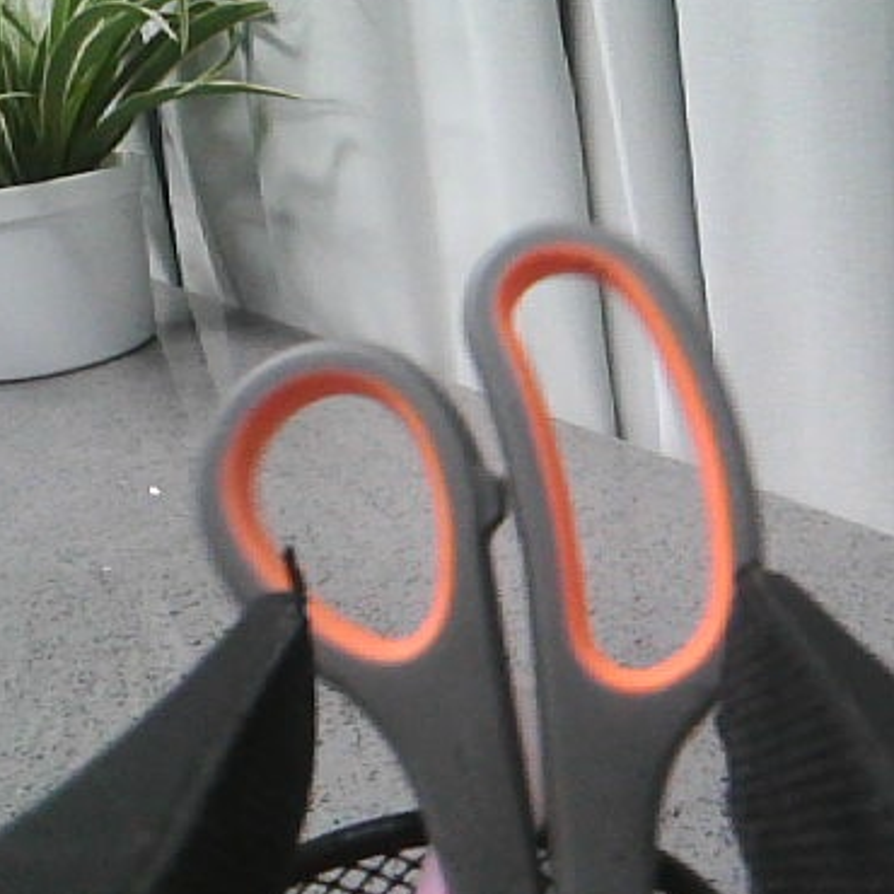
Work out how the tool tip must move in its own frame to touch the scissors located at (472, 759). (Unit: inches) Reply in plain English. Answer null if you can't see it.
From the current fingertip position, the scissors located at (472, 759) are reached by moving 0.2 inches to the left, 0.3 inches down and 0.2 inches back.
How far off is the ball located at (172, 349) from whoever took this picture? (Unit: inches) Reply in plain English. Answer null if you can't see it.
null
how far from the scale located at (336, 249) are the gripper tips right now
(Unit: inches) Reply in plain English. Answer null if you can't see it.
null
